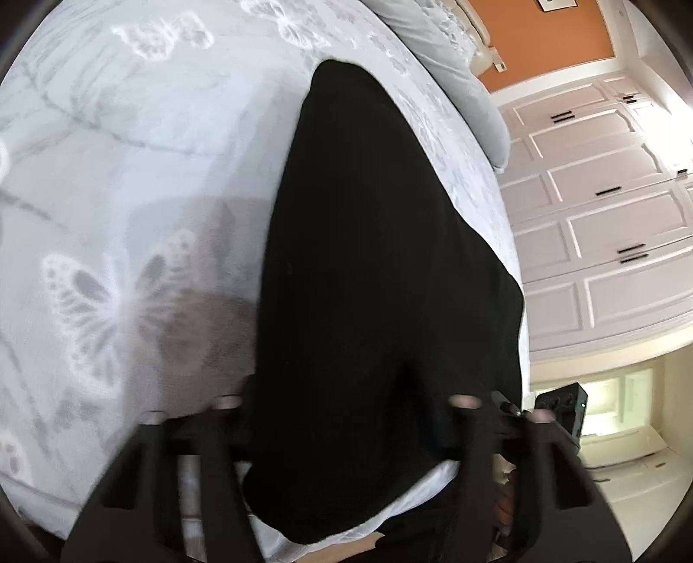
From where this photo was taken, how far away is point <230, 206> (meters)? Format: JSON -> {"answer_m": 0.114}
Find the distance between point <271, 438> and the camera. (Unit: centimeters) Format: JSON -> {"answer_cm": 7.9}
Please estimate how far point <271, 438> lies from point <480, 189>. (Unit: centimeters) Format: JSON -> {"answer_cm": 67.6}
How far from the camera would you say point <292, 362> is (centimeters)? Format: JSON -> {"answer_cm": 9.4}
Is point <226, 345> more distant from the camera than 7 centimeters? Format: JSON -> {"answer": true}
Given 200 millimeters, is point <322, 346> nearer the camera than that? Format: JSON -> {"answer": true}
